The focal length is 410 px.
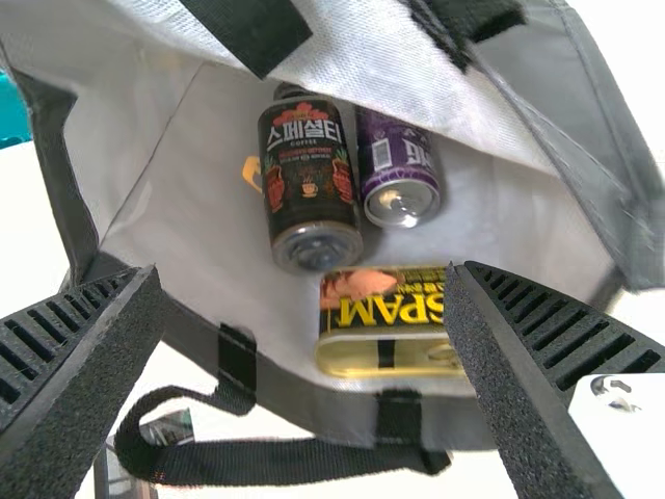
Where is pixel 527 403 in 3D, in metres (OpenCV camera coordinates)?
(0.032, 0.026, 0.067)

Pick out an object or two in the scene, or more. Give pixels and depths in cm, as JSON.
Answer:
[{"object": "can", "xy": [400, 192], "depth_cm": 28.2}]

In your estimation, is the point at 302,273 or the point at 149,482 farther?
the point at 302,273

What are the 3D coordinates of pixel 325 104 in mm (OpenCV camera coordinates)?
(-6, -109, 309)

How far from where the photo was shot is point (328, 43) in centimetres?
13.4

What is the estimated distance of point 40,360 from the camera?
0.07 metres

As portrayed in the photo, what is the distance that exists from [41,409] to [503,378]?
7.9 centimetres

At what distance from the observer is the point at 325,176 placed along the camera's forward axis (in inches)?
10.55

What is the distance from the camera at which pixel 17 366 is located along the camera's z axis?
0.241 feet

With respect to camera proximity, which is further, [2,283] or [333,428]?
[2,283]

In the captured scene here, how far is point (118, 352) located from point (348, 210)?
19.2 cm

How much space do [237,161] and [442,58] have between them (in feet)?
0.61

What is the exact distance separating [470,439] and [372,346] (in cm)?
7.9

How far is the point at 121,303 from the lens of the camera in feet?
0.30

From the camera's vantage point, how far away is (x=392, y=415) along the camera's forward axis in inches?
9.50

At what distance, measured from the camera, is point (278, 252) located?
10.36 inches

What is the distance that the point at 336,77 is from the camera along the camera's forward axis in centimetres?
14.1

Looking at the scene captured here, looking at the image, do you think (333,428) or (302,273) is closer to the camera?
(333,428)
